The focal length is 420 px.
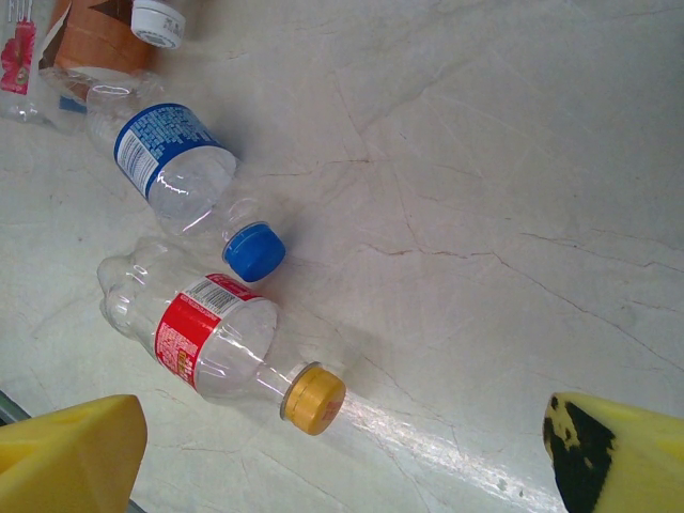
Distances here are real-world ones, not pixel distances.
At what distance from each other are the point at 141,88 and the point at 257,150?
80 mm

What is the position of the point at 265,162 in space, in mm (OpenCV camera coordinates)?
(-45, -59, 262)

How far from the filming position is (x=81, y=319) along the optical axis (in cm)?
34.9

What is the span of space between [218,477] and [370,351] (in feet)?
0.47

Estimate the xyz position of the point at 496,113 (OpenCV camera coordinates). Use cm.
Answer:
(7.6, -6.8, 19.8)

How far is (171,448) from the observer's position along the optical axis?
0.971 feet

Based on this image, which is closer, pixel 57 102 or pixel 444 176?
pixel 444 176

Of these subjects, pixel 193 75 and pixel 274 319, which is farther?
pixel 193 75

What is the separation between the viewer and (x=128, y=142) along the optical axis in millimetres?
237

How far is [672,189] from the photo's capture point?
166mm

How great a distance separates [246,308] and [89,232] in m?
0.21

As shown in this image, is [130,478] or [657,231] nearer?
[130,478]

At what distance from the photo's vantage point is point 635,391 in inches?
6.69

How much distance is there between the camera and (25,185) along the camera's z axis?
1.306 feet

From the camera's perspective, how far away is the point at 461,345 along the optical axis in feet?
0.67

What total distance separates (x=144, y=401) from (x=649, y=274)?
12.61 inches

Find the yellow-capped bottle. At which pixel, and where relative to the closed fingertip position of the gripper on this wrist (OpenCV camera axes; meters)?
(214, 337), offset (-0.061, 0.004, 0.112)

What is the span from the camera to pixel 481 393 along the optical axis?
0.20m
